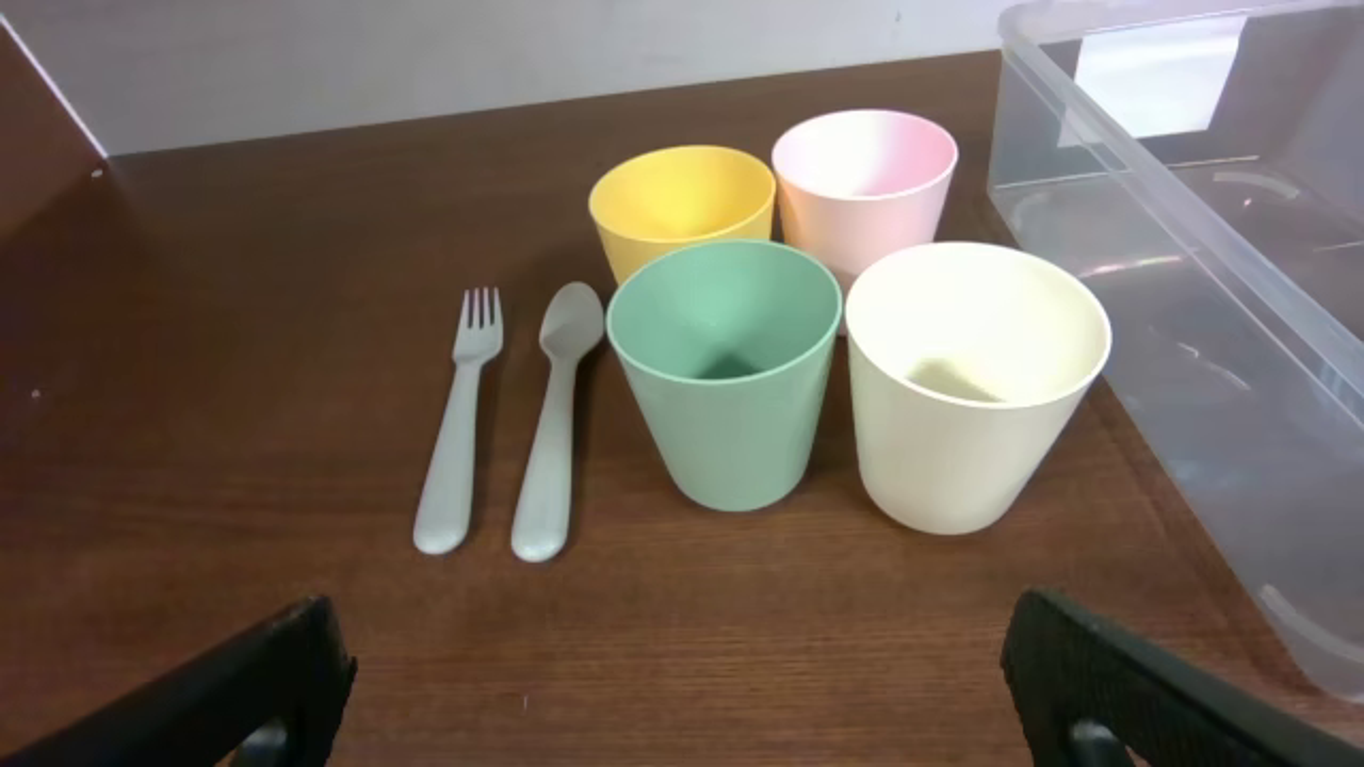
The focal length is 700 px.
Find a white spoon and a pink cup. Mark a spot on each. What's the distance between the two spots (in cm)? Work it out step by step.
White spoon: at (576, 322), depth ≈ 35.7 cm
Pink cup: at (864, 160), depth ≈ 32.1 cm
Difference across the image ≈ 15.7 cm
Depth difference = 35.7 - 32.1 = 3.6 cm
Distance = sqrt(difference across the image^2 + depth difference^2) = sqrt(15.7^2 + 3.6^2) = 16.1 cm
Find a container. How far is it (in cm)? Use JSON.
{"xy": [1247, 86], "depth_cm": 36.2}
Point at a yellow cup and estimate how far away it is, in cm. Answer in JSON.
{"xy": [685, 194], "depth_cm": 31.9}
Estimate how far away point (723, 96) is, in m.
0.551
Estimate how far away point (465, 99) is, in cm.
58.8
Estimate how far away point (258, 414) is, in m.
0.350
